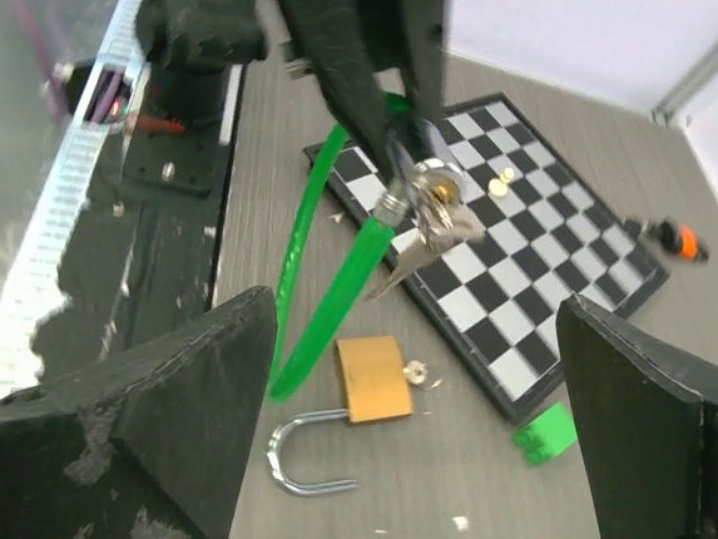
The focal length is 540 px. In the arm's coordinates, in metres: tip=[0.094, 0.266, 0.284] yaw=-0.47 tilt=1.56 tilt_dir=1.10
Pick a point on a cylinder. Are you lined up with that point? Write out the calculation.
Cylinder: pixel (431, 196)
Going straight down, the gripper lands at: (260, 513)
Offset right in the picture ≈ 0.005 m
Offset up in the picture ≈ 0.043 m
Picture right, in the arm's axes = (cos(yaw), sin(yaw)) = (cos(-0.47), sin(-0.47)) = (0.892, -0.453)
Picture up, in the arm's axes = (-sin(yaw), cos(yaw)) = (0.453, 0.892)
Move = offset right · picture right + offset up · picture up = 0.005 · (0.892, -0.453) + 0.043 · (0.453, 0.892) = (0.024, 0.036) m
New position = tip + move = (0.094, 0.266) + (0.024, 0.036) = (0.118, 0.302) m
Distance to move = √(0.024² + 0.036²) = 0.043 m
Lined up (within 0.02 m)? 0.043 ≥ 0.02, so no
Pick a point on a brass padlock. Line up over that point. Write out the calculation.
Brass padlock: pixel (372, 377)
Going straight down, the gripper lands at: (260, 513)
Offset right in the picture ≈ 0.064 m
Offset up in the picture ≈ 0.097 m
Picture right, in the arm's axes = (cos(yaw), sin(yaw)) = (cos(-0.47), sin(-0.47)) = (0.892, -0.453)
Picture up, in the arm's axes = (-sin(yaw), cos(yaw)) = (0.453, 0.892)
Move = offset right · picture right + offset up · picture up = 0.064 · (0.892, -0.453) + 0.097 · (0.453, 0.892) = (0.101, 0.058) m
New position = tip + move = (0.094, 0.266) + (0.101, 0.058) = (0.195, 0.324) m
Distance to move = √(0.101² + 0.058²) = 0.116 m
Lined up before moving (within 0.02 m)? 0.116 ≥ 0.02, so no
